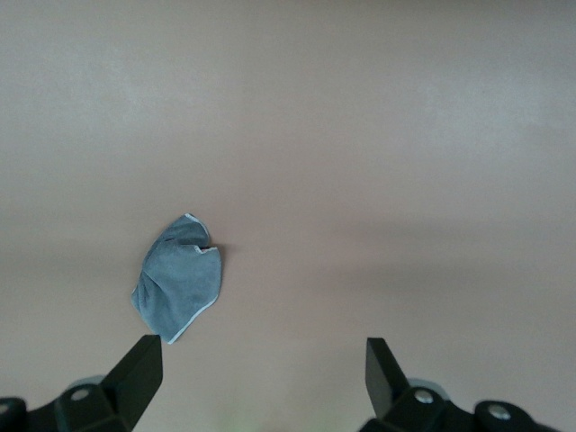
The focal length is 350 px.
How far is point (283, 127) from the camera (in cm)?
55.2
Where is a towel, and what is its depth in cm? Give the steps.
Pixel: (181, 276)
Endpoints: (150, 249), (207, 307)
Size in pixels = sqrt((207 - 150)^2 + (307 - 249)^2) = 81 px
Real size ≈ 14.0 cm
Depth = focal length * real size / size in pixels = 350 * 14.0 / 81 = 60.5 cm
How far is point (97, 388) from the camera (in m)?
0.110
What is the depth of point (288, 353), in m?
0.633
